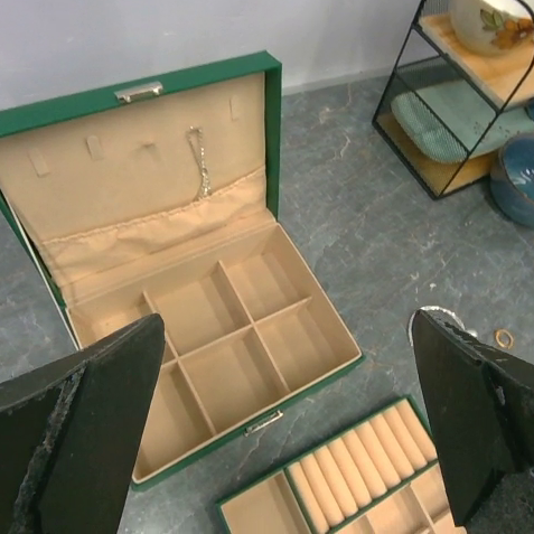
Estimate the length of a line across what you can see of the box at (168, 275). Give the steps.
Actual span ≈ 29.1 cm
Edges: (115, 87), (216, 446)
Span in the image = √((216 - 115)² + (446 - 87)²) = 373 px
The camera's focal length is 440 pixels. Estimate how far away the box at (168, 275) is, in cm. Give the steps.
Distance from the camera = focal length · actual span / span in the image = 440 · 29.1 / 373 = 34.3 cm
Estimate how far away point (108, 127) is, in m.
0.324
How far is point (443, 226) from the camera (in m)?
0.589
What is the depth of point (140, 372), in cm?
12.7
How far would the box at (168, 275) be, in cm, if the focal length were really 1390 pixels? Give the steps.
Distance from the camera = focal length · actual span / span in the image = 1390 · 29.1 / 373 = 108.4 cm
